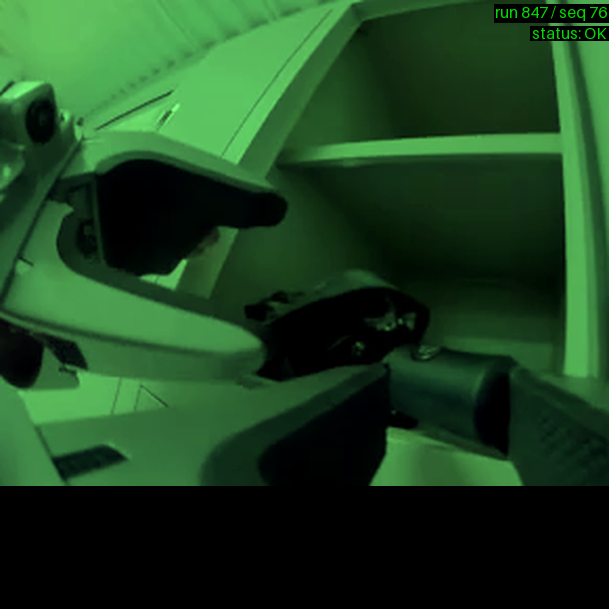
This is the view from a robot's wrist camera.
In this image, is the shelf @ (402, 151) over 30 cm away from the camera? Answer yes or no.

No

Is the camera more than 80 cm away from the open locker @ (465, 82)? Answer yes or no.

No

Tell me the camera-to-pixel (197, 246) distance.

19.9 cm

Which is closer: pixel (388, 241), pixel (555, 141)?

Pixel (555, 141)

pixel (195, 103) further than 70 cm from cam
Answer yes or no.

No

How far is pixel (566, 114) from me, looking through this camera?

12.1 cm

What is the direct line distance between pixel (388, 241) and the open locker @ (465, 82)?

24.5 cm

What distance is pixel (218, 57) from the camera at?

49.6 cm

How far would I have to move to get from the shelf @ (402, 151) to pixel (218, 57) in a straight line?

40.5 cm

